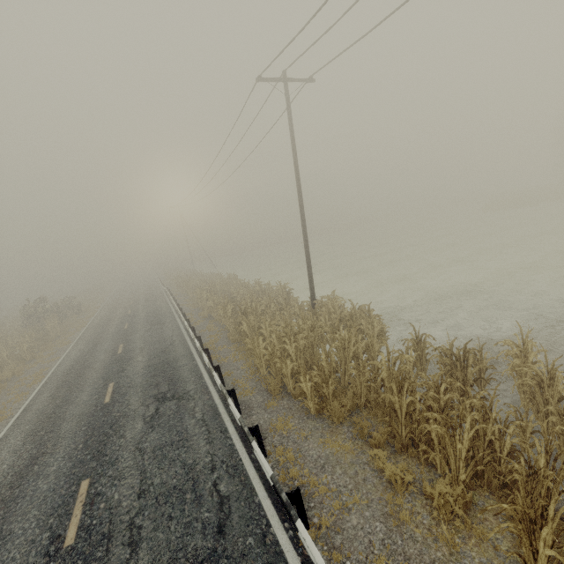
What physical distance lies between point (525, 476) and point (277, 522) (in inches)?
167

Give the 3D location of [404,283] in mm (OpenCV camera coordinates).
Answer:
(8616, 93, 19906)

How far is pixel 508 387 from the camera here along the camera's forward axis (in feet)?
25.6

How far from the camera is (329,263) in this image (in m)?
34.6

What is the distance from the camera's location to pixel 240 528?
17.1 feet

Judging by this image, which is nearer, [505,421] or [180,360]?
[505,421]

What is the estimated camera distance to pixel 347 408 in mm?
7410

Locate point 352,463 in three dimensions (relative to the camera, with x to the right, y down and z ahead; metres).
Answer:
(1.55, 4.02, 6.23)

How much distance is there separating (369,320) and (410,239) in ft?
106

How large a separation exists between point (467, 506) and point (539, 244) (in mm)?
25772

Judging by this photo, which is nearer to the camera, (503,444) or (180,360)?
(503,444)

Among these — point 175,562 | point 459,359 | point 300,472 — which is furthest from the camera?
point 459,359

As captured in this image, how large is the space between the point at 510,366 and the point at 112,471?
10039 millimetres

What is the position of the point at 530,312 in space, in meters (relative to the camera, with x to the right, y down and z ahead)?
(10.29, 1.26, 11.70)

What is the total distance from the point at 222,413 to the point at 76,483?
3825 mm

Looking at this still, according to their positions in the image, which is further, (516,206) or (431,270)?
(516,206)

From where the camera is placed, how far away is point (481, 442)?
4953 millimetres

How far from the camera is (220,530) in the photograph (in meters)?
5.23

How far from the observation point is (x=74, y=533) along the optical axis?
572 cm

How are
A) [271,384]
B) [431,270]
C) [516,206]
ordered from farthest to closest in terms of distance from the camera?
[516,206], [431,270], [271,384]

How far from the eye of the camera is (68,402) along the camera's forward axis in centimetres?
1152
